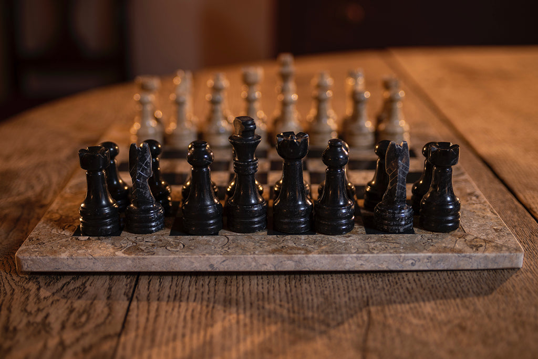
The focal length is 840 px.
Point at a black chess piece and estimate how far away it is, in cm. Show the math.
Position in the image: (246, 186)
Opposite edges: (244, 115), (247, 232)
Size in the image = sqrt((247 - 244)^2 + (232 - 115)^2) = 117 px
Physical size: about 9.7 cm
Distance = focal length * physical size / size in the image = 840 * 9.7 / 117 = 69.6 cm
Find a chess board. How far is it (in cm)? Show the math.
Position in the image: (268, 244)
Opposite edges: (34, 229), (505, 229)
Size in the image = 505 - 34 = 471 px
Physical size: about 37.7 cm
Distance = focal length * physical size / size in the image = 840 * 37.7 / 471 = 67.2 cm
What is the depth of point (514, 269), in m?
0.661
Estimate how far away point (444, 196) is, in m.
0.698
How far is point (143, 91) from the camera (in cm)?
100.2
